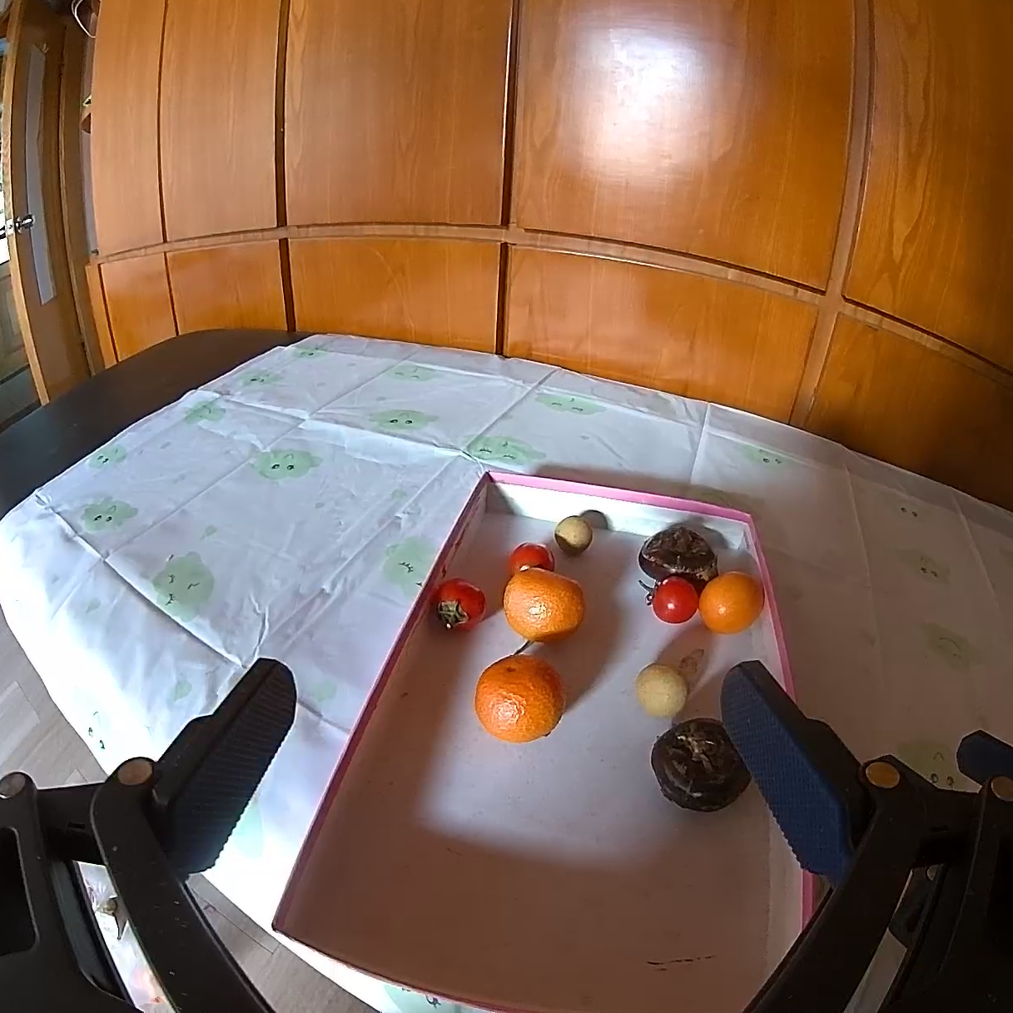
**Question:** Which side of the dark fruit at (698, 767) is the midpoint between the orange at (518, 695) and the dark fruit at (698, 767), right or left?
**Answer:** Left

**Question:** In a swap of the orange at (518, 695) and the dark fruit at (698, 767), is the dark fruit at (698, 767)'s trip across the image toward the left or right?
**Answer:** Left

